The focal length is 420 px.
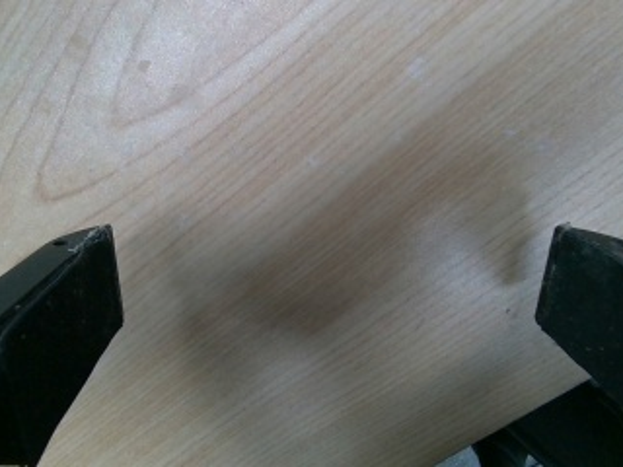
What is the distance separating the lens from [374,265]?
11.0cm

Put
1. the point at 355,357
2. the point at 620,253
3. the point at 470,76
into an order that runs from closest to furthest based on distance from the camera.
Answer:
1. the point at 620,253
2. the point at 470,76
3. the point at 355,357

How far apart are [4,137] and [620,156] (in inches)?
5.76

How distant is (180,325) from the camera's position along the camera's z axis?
11.8 centimetres

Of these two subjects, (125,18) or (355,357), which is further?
(355,357)

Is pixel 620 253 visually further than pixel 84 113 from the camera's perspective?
No

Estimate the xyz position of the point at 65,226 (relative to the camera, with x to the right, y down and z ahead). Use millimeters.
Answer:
(-65, -2, 108)

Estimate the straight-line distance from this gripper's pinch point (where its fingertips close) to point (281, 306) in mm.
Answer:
21

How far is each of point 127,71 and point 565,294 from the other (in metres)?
0.10

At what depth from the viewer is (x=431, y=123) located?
0.321ft

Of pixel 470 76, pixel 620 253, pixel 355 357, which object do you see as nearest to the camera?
pixel 620 253

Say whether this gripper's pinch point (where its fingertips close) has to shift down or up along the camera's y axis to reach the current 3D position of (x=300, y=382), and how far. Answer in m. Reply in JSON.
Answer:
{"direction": "down", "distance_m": 0.042}

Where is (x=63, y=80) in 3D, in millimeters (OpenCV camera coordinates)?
(-58, -36, 95)

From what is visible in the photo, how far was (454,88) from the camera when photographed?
95 mm

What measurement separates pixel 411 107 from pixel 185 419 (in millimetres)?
112

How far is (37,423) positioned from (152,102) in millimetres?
70

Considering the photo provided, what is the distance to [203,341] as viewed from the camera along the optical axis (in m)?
0.12

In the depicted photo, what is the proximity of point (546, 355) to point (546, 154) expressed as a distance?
0.06 m

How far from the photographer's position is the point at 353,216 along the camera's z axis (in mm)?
106

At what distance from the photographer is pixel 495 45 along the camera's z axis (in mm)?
92

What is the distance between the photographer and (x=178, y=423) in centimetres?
13.1

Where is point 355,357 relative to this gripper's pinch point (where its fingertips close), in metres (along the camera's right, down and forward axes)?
(0.010, 0.033, 0.008)

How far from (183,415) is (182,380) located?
0.045 ft

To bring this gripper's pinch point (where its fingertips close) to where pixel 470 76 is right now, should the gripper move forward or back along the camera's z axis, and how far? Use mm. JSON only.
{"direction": "back", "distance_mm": 18}

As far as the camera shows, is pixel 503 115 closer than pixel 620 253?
No

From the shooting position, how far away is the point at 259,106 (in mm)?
97

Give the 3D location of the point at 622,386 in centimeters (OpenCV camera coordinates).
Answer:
(5.3, 2.6, 7.5)
